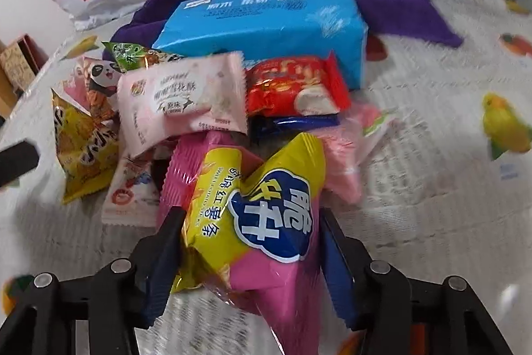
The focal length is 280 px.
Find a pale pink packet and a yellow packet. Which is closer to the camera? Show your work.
Pale pink packet: at (191, 94), depth ≈ 13.8 cm
Yellow packet: at (87, 147), depth ≈ 17.3 cm
Depths: 13.8 < 17.3
Answer: pale pink packet
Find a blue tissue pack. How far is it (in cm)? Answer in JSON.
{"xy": [303, 17], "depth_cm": 16.8}
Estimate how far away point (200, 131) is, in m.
0.14
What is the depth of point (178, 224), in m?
0.10
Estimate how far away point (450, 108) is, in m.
0.17
